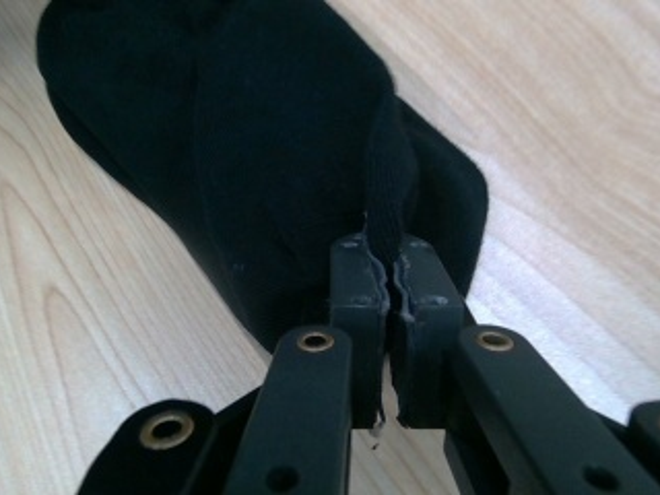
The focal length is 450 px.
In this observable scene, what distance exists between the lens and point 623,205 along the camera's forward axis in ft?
0.382

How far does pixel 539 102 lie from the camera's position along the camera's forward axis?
0.433ft

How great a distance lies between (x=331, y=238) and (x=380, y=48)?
0.082 meters

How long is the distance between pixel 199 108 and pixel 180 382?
84 mm

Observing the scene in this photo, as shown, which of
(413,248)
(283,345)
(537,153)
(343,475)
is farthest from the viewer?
(537,153)

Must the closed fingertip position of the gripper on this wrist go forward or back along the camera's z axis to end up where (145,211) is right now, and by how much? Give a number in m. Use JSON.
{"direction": "forward", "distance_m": 0.031}

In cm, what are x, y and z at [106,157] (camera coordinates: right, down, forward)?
(-7.6, -3.0, 15.3)

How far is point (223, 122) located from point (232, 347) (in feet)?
0.218

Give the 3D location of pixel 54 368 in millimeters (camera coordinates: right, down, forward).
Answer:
(-81, 36, 134)

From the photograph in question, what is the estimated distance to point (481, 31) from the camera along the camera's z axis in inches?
5.71

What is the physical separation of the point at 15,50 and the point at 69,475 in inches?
6.67

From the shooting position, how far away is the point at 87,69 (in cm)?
16.9

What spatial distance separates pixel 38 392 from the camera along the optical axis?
13.2cm

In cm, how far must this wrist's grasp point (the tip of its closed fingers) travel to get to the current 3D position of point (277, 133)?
4.8

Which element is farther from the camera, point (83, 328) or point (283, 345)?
point (83, 328)

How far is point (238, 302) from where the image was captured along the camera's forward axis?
0.113 meters

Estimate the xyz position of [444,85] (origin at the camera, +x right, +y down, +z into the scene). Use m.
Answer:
(0.036, -0.051, 0.141)

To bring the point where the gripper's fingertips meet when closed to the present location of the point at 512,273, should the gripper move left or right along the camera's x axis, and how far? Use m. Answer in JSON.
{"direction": "right", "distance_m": 0.036}

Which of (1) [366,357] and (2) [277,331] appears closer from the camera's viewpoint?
(1) [366,357]

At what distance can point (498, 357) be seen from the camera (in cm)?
6.6

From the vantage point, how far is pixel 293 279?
0.331ft

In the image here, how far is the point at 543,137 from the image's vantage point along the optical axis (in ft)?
0.420

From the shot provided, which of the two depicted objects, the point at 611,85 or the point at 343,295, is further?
the point at 611,85

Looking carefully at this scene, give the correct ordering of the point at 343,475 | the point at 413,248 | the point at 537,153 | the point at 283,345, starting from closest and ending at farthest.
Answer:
1. the point at 343,475
2. the point at 283,345
3. the point at 413,248
4. the point at 537,153

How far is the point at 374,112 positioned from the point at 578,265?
0.218ft

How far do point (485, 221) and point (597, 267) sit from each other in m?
0.032

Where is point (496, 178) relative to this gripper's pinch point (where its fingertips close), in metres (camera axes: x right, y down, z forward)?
(0.036, -0.026, 0.014)
